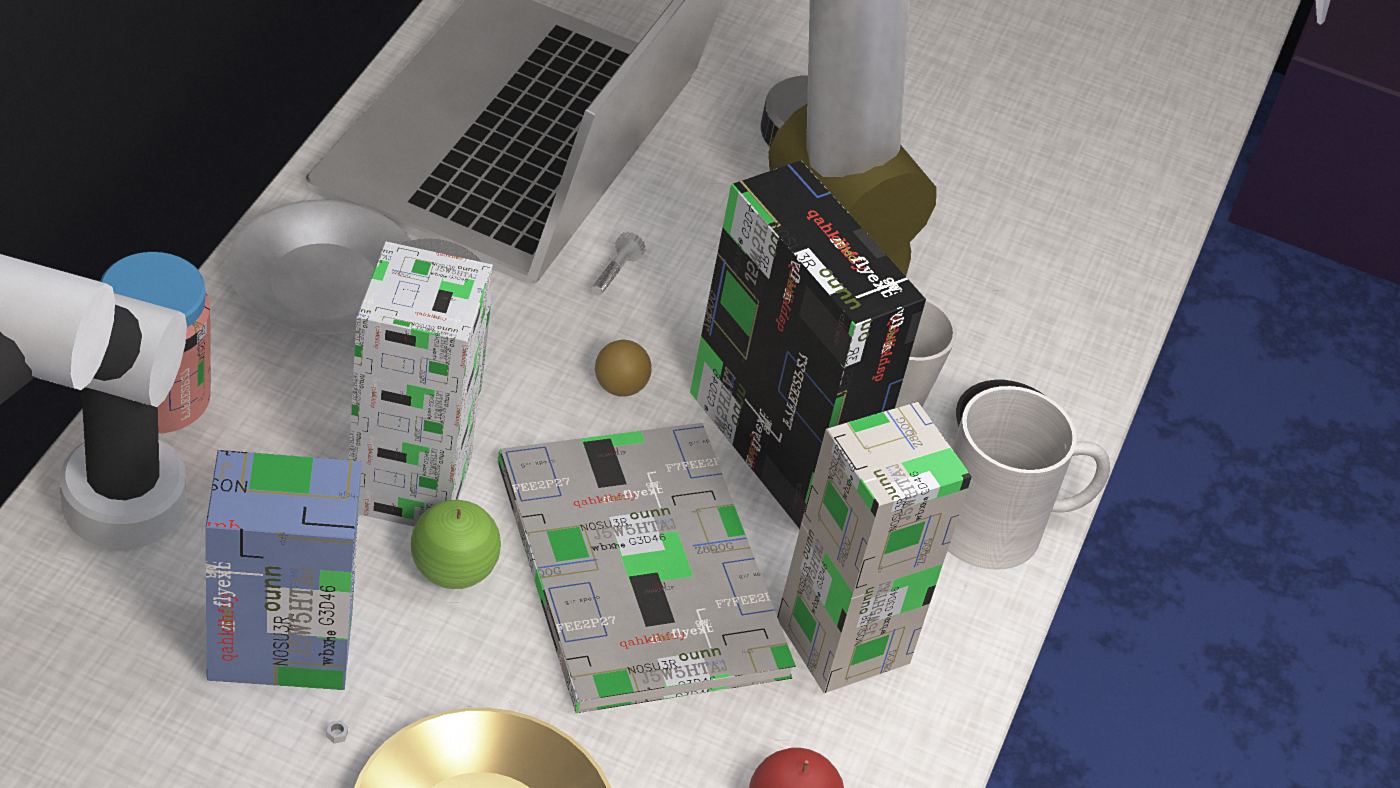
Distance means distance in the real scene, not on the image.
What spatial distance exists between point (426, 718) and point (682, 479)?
0.952ft

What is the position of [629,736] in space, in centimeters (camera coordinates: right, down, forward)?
(-4.7, 23.0, 169.5)

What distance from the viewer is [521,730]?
1.662 m

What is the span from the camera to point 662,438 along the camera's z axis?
1.861m

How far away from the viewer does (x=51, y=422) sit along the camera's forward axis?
2.418 meters

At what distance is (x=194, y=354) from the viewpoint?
177.2 cm

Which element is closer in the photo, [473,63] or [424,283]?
[424,283]

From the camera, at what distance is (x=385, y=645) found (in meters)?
1.718

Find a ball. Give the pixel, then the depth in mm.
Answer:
(623, 368), 1874 mm

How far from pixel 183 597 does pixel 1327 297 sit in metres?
2.176

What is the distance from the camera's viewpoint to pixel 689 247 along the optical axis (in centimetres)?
202.5

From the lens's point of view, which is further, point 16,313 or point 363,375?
point 363,375

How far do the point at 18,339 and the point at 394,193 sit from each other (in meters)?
0.585

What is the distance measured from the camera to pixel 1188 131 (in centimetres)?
221.2

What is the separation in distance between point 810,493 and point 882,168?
1.084 ft

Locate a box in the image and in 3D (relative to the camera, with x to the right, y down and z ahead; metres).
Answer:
(871, 545), at (0.110, 0.098, 1.625)

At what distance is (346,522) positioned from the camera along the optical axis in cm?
157.9

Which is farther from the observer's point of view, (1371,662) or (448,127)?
(1371,662)

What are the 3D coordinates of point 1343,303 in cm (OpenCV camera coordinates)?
(89.2, -12.5, 349.7)
